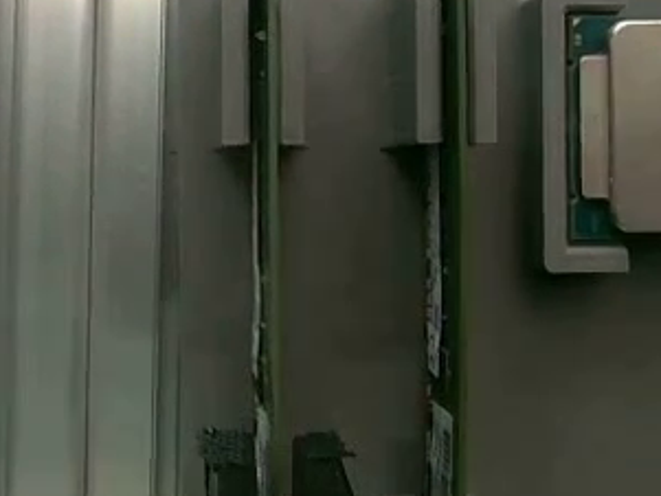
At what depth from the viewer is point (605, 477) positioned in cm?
19.7

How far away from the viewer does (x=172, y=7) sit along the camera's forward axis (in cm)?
18.4

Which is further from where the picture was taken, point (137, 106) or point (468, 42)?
point (137, 106)

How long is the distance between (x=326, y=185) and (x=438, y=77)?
3.5cm

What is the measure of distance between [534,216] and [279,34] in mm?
67

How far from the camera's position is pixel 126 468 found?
0.627 feet

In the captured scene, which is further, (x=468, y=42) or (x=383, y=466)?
(x=383, y=466)

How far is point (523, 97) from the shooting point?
7.31 inches

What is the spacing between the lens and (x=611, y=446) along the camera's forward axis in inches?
7.72

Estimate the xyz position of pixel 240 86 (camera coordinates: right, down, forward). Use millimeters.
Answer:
(-17, -30, 159)

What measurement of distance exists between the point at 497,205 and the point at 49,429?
0.357 ft

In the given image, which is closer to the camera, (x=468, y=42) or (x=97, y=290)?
(x=468, y=42)

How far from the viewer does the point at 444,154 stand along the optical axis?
167 millimetres

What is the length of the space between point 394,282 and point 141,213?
0.06 m

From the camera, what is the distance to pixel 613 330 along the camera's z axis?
194 mm

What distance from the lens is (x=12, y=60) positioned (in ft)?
0.60

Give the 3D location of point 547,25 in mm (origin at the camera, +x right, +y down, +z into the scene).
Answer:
(44, -45, 177)

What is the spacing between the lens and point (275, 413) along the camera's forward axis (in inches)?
6.36

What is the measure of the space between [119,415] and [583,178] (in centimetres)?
11.0

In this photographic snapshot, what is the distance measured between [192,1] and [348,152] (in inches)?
1.82

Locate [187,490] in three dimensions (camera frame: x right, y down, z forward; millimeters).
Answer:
(-31, 53, 190)
